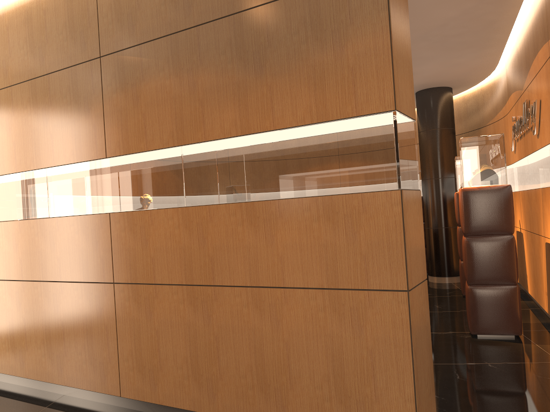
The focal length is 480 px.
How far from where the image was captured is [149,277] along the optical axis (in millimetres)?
3302

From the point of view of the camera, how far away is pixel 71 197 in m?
3.70

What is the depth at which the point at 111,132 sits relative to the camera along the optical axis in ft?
11.4

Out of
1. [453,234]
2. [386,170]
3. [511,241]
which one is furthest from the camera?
[453,234]

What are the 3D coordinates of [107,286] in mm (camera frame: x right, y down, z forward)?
(-1239, 593, 3516)

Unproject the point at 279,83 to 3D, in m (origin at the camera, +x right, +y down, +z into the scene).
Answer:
(0.03, -0.71, 2.75)

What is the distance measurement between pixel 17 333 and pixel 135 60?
2566 mm

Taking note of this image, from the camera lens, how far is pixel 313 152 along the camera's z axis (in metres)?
2.66

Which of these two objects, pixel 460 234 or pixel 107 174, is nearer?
pixel 107 174

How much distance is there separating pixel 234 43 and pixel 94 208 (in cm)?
164

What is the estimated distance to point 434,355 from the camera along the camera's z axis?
4.27 m

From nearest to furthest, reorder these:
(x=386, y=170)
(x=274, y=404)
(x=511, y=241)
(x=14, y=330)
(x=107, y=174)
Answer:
(x=386, y=170)
(x=274, y=404)
(x=107, y=174)
(x=14, y=330)
(x=511, y=241)

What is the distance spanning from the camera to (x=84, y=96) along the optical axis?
360cm

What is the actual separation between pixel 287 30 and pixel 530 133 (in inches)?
151

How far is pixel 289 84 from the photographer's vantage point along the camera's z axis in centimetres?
272

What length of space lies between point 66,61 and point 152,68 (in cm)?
92

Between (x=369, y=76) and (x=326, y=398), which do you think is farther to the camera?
(x=326, y=398)

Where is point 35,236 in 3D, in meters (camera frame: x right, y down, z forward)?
(-1.98, 0.26, 3.94)

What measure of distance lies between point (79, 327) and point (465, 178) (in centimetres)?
379

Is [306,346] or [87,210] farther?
[87,210]

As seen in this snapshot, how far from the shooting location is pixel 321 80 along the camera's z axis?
8.59 ft

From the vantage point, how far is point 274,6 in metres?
2.76

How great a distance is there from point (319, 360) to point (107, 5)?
2.86 metres
